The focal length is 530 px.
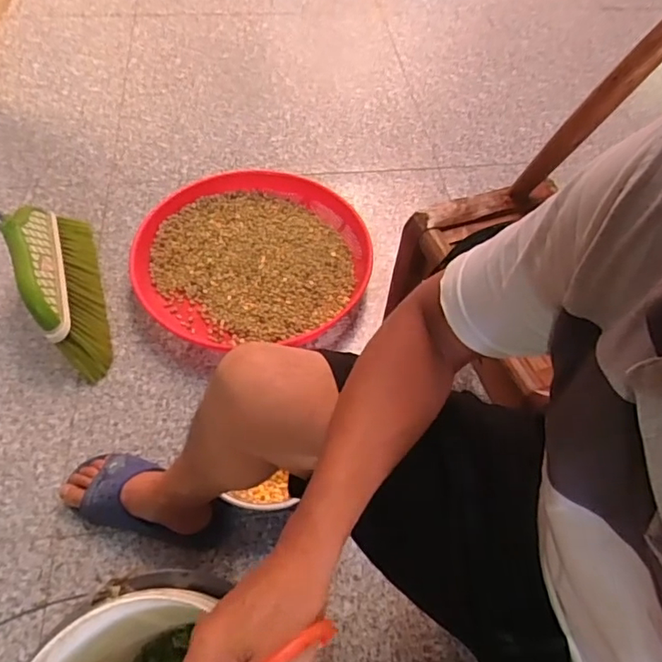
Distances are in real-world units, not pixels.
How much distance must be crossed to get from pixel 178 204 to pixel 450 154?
0.657m

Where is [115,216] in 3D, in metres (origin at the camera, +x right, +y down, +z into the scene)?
(-0.467, -0.248, 1.154)

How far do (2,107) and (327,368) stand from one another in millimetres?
1295

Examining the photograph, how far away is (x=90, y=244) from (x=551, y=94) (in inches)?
48.00

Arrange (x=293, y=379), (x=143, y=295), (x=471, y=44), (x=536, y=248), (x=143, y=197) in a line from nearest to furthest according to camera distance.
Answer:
(x=536, y=248), (x=293, y=379), (x=143, y=295), (x=143, y=197), (x=471, y=44)

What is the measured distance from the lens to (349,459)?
0.393 m

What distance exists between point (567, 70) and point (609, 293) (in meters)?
1.471

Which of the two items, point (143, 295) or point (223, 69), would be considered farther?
point (223, 69)

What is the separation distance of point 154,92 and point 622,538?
4.780ft

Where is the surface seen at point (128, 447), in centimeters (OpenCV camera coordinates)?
(-32.9, 18.9, 86.7)

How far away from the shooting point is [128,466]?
78.7cm

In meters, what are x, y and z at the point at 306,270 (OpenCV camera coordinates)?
(-0.049, -0.122, 1.075)

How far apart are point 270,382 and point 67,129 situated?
3.810 ft

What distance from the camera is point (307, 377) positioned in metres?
0.467

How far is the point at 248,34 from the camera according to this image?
61.38 inches

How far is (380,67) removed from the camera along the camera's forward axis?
1488mm

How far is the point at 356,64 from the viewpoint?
150.4 cm

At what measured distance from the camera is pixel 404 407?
415mm

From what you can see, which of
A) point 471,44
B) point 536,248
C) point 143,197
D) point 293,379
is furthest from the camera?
point 471,44

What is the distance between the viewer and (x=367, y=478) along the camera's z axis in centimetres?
39.1

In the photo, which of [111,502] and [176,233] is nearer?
[111,502]

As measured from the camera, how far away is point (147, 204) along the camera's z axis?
46.16 inches

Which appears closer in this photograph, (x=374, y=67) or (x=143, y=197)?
(x=143, y=197)
